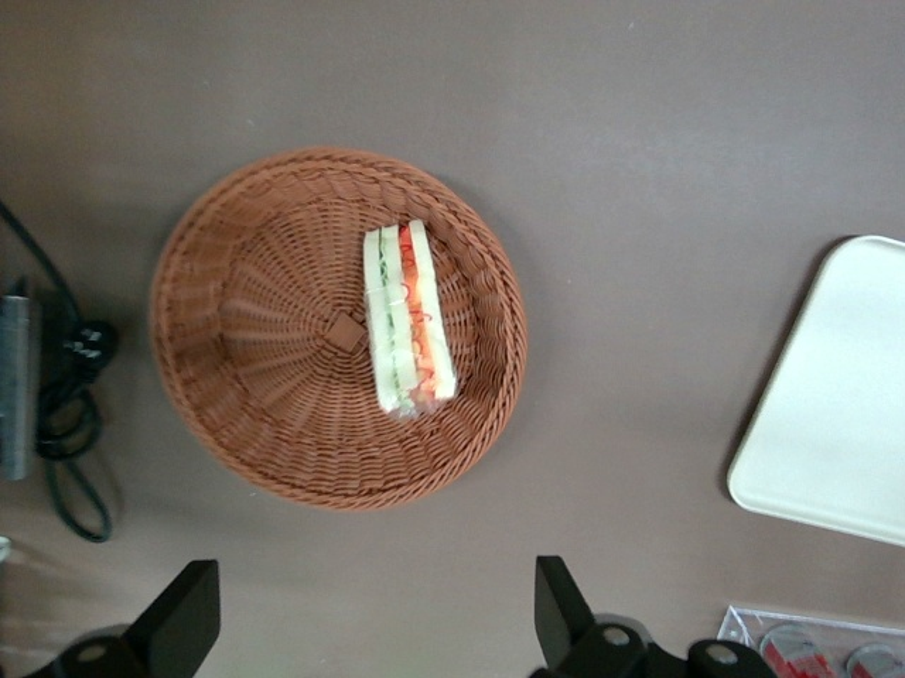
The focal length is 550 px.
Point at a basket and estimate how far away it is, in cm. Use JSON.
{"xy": [255, 355], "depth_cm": 46.7}
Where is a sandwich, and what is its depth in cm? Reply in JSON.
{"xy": [407, 318], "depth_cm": 37.9}
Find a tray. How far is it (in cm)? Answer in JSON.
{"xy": [849, 410], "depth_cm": 48.9}
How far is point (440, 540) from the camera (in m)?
0.534
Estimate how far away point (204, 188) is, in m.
0.443
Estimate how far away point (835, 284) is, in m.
0.457
